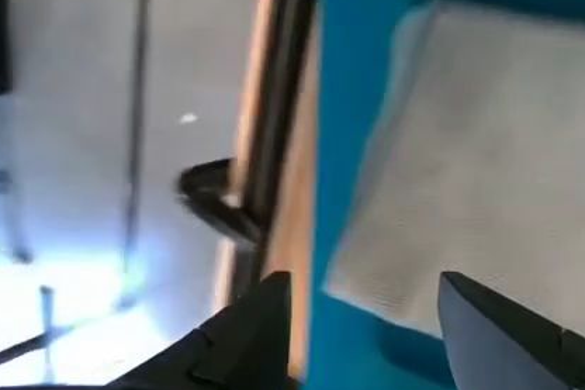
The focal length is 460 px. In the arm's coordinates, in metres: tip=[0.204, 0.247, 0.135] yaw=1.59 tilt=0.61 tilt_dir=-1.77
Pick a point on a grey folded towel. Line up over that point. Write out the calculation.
Grey folded towel: pixel (551, 199)
Going straight down, the gripper lands at: (504, 207)
Offset right in the image ≈ 0.018 m
Offset up in the image ≈ 0.005 m
Image right, in the arm's axes = (cos(yaw), sin(yaw)) = (cos(1.59), sin(1.59)) = (-0.019, 1.000)
Image up, in the arm's axes = (-sin(yaw), cos(yaw)) = (-1.000, -0.019)
Move = offset right · image right + offset up · image up = 0.018 · (-0.019, 1.000) + 0.005 · (-1.000, -0.019) = (-0.005, 0.018) m
Goal = tip + move = (0.204, 0.247) + (-0.005, 0.018) = (0.199, 0.265) m
Length of the move = √((-0.005)² + 0.018²) = 0.019 m
Lined up before the move (within 0.02 m)? 0.019 < 0.02, so yes
